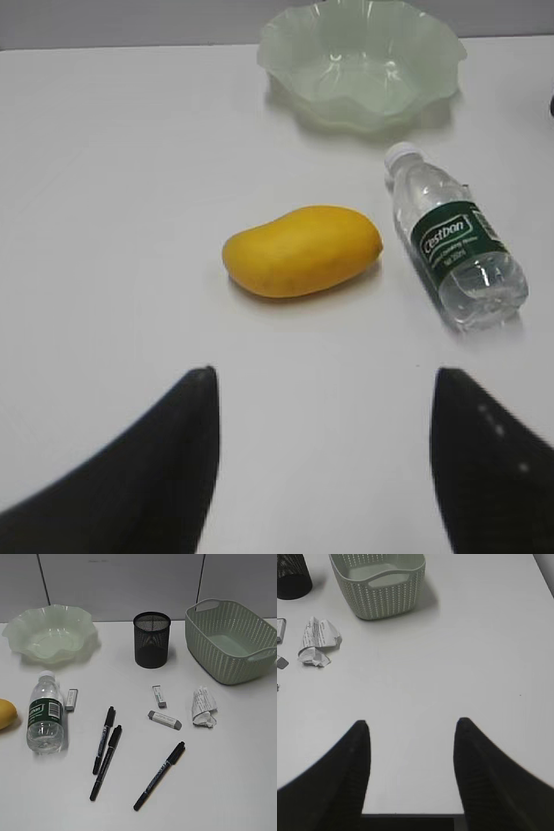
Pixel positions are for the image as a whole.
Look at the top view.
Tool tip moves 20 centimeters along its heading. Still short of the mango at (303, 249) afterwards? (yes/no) Yes
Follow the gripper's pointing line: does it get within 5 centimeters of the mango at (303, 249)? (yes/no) No
